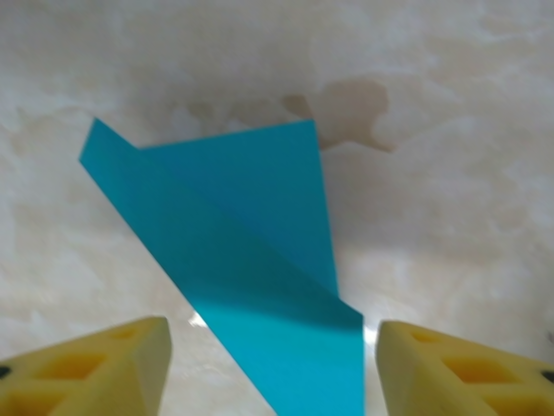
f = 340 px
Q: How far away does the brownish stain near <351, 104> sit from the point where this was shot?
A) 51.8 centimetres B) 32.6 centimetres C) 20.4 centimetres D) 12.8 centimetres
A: D
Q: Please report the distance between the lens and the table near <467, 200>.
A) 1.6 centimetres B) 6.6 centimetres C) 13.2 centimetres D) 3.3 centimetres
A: C
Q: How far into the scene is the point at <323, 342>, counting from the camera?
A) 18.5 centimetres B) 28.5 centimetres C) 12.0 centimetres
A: C
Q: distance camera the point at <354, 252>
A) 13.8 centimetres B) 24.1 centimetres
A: A
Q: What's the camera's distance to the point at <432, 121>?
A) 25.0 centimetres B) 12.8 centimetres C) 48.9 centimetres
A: B
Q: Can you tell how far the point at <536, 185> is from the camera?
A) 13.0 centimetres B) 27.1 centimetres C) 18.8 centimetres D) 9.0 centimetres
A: A
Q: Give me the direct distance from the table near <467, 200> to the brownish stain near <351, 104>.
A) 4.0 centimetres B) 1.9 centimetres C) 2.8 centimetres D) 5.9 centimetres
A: D
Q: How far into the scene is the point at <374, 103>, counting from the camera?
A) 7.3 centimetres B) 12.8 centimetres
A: B
